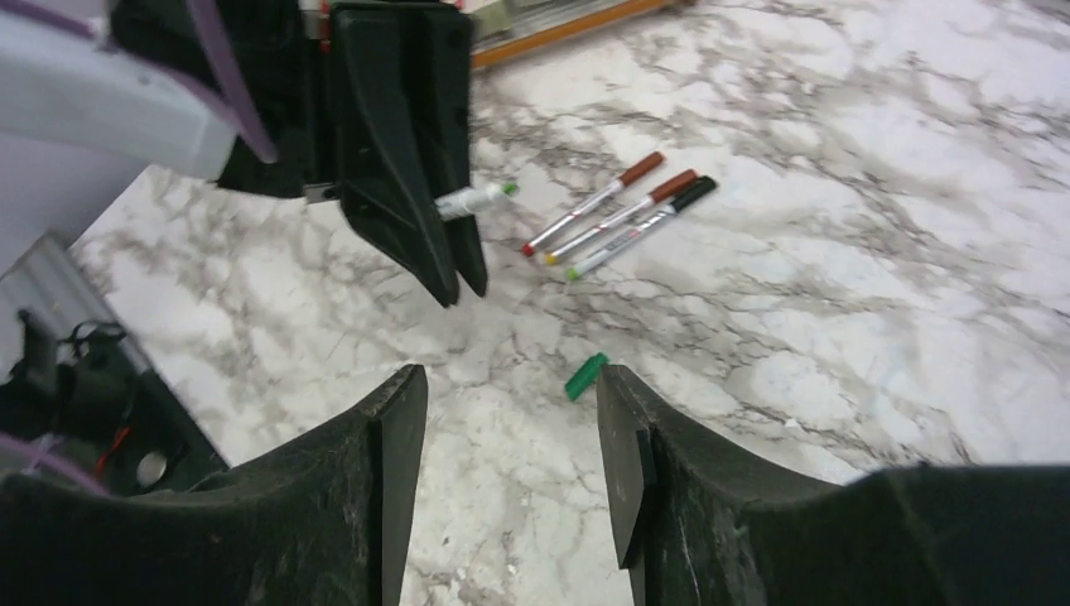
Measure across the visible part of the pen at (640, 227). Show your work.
Actual size ≈ 14.1 cm
Opposite edges: (567, 277), (713, 179)
Apparent size = sqrt((713 - 567)^2 + (277 - 179)^2) = 176 px
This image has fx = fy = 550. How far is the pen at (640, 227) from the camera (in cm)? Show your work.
Distance from the camera = focal length * actual size / apparent size = 550 * 14.1 / 176 = 44.1 cm
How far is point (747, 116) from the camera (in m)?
0.460
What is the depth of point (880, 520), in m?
0.035
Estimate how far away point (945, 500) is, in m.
0.033
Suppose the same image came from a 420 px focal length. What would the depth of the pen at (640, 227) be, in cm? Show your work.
Distance from the camera = focal length * actual size / apparent size = 420 * 14.1 / 176 = 33.6 cm
